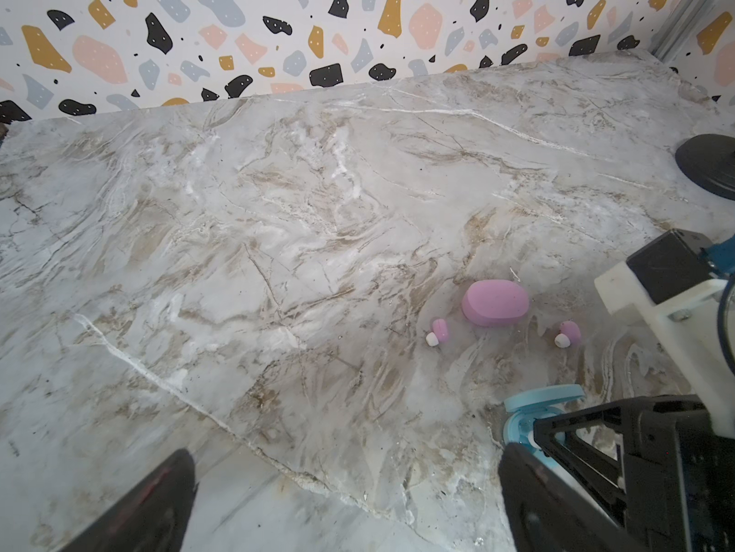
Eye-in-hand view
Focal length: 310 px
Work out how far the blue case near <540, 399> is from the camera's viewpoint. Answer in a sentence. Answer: Along the camera's viewing axis, the blue case near <540, 399> is 24.0 cm out.
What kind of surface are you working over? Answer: It is a grey and white marble-patterned surface with brown veins.
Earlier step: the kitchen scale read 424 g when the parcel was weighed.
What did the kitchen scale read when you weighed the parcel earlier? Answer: The kitchen scale read 424 g.
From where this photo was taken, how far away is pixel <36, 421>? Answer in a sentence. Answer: Looking through the camera, pixel <36, 421> is about 24.0 cm away.
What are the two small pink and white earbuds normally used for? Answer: Listening to audio
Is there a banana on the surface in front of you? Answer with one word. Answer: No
